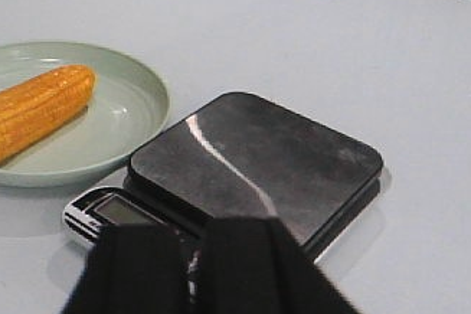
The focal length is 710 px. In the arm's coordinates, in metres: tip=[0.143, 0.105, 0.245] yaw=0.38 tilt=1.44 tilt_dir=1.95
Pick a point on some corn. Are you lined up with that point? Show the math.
Corn: pixel (7, 121)
Spot straight below the gripper: (192, 274)
Error right in the picture ~ -0.117 m
Error up in the picture ~ 0.341 m
Picture right, in the arm's axes = (cos(yaw), sin(yaw)) = (cos(0.38), sin(0.38)) = (0.929, 0.371)
Picture up, in the arm's axes = (-sin(yaw), cos(yaw)) = (-0.371, 0.929)
Move = error right * picture right + error up * picture up = -0.117 * (0.929, 0.371) + 0.341 * (-0.371, 0.929) = (-0.235, 0.273) m
Target = tip + move = (0.143, 0.105) + (-0.235, 0.273) = (-0.092, 0.378) m
Length of the move = sqrt((-0.235)**2 + 0.273**2) = 0.360 m
Lined up (within 0.02 m)? 0.360 >= 0.02, so no
